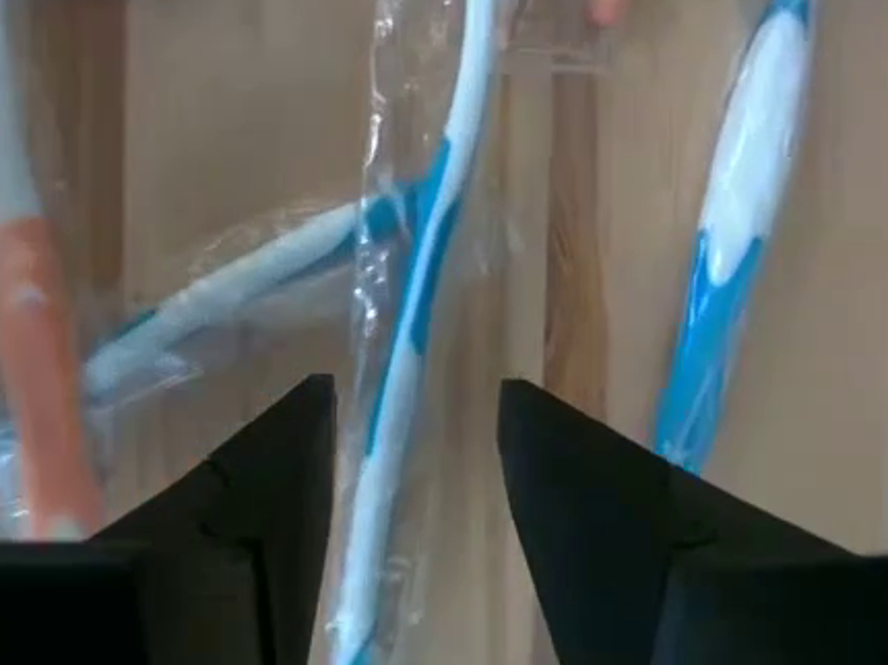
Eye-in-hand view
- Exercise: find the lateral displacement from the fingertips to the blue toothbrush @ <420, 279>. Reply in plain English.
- Centering the tool tip on the blue toothbrush @ <420, 279> calls for a sideways translation of 0.2 cm to the right.
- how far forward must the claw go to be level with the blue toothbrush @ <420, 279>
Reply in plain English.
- Looking down the gripper's axis, the fingertips are behind the blue toothbrush @ <420, 279> by 2.9 cm.
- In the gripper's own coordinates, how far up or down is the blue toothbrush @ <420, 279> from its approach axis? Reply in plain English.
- For the arm to point straight at the blue toothbrush @ <420, 279>, its up/down shift in the gripper's own frame is 1.5 cm up.
